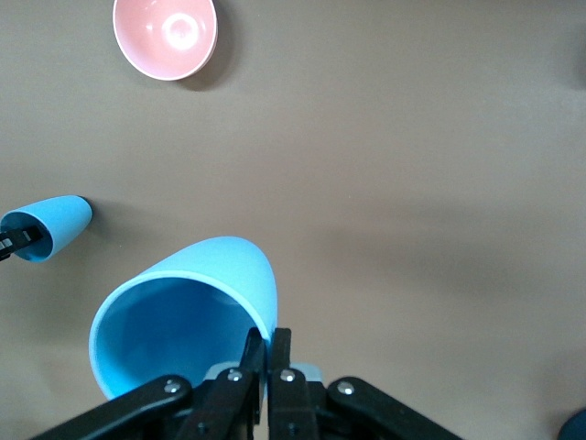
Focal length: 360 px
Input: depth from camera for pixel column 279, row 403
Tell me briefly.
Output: Pixel column 279, row 403 sits about 9.9 cm away.
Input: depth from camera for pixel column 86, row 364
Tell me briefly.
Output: Pixel column 86, row 364 sits about 66.4 cm away.
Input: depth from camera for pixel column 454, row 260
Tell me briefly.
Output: Pixel column 454, row 260 sits about 54.8 cm away.
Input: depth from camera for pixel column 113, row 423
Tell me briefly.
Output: Pixel column 113, row 423 sits about 9.4 cm away.
